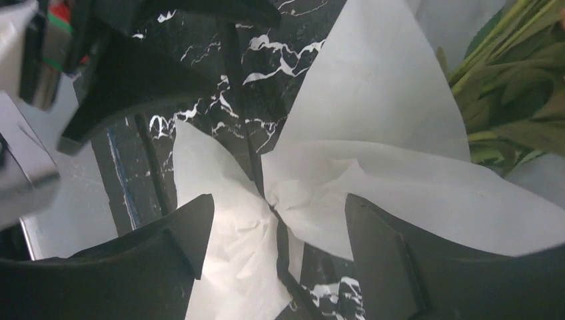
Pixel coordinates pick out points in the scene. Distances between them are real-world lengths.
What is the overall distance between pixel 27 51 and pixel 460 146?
21.0 centimetres

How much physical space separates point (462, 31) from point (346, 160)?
0.101 metres

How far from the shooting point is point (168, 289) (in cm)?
9.0

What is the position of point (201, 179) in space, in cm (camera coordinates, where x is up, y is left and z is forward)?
(-1.4, 6.9, 24.5)

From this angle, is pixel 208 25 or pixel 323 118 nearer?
pixel 323 118

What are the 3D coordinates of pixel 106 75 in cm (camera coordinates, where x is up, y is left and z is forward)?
(5.7, 11.5, 18.6)

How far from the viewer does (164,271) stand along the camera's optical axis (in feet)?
0.289

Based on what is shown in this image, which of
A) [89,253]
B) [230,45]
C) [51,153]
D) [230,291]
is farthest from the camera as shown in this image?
[51,153]

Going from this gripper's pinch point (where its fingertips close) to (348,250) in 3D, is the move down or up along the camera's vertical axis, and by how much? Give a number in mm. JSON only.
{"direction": "down", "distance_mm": 39}

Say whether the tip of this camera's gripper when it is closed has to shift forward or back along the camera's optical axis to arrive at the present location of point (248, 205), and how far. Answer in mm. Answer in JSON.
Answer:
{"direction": "forward", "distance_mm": 74}

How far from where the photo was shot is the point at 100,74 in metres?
0.184

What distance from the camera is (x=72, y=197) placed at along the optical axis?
50.4 centimetres

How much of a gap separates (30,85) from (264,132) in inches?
6.27

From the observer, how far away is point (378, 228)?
0.330 feet

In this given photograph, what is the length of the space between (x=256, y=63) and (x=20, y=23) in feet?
0.521

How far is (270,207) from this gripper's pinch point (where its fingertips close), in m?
0.074

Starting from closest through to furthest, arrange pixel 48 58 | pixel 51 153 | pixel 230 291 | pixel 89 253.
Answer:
pixel 89 253 → pixel 48 58 → pixel 230 291 → pixel 51 153

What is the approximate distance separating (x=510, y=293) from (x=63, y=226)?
690 millimetres

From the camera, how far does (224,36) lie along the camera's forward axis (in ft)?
0.861

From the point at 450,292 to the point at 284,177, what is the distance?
0.155m

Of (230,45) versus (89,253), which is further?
(230,45)

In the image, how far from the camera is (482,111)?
0.533 ft

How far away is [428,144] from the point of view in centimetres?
16.4

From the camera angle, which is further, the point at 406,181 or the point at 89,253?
the point at 406,181

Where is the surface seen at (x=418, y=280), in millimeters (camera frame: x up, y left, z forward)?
(-29, -34, 72)

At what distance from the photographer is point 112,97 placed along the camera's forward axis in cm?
18.3

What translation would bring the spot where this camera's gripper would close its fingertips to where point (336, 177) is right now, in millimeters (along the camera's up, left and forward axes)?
(10, -36, 36)
